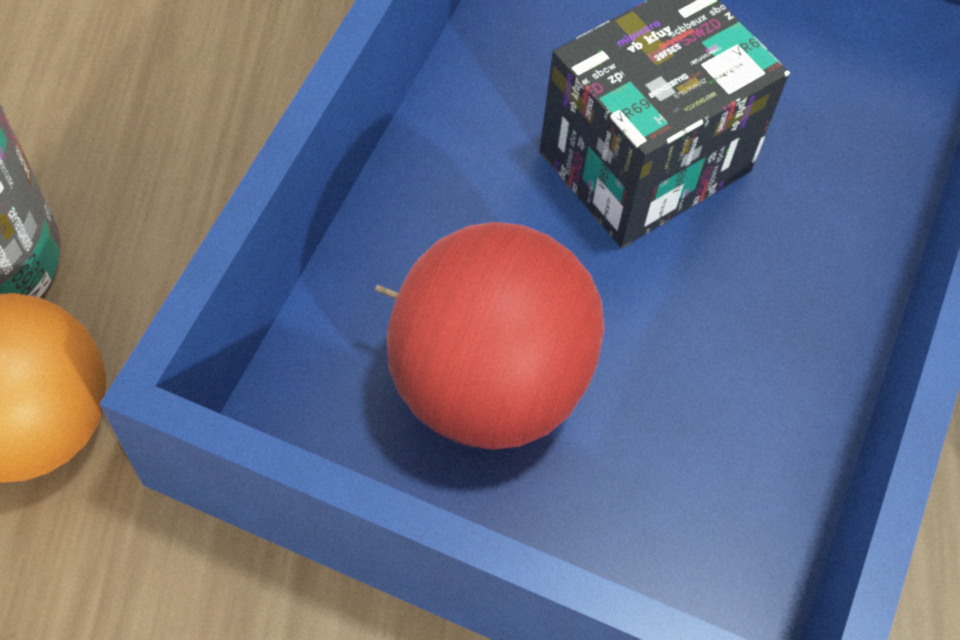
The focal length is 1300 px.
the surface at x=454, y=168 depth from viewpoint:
56.4 cm.
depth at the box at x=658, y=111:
49.6 cm.
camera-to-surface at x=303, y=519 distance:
44.2 cm.
